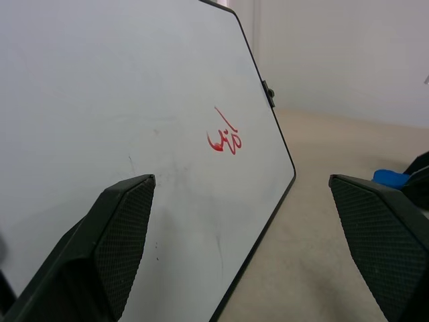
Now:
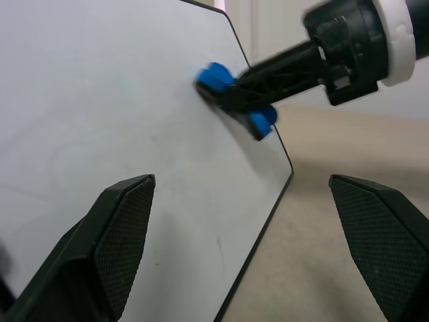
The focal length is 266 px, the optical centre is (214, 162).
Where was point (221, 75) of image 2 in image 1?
moved
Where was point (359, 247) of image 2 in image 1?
on the gripper
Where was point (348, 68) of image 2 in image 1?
moved
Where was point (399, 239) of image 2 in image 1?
on the gripper
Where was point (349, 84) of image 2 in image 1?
moved
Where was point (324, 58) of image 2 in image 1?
moved
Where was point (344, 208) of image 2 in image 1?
on the gripper
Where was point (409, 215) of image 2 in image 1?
on the gripper
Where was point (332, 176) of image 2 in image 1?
on the gripper
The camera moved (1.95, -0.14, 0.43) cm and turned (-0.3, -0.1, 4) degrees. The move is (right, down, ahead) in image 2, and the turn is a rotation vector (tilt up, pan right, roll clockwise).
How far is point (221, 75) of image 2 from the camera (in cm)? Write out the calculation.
Match in image 1: it moved, so can't triangulate
Estimated depth ≈ 19.4 cm
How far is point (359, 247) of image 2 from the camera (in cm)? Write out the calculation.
Match in image 1: it moves with the camera, so can't triangulate
Estimated depth ≈ 8.3 cm
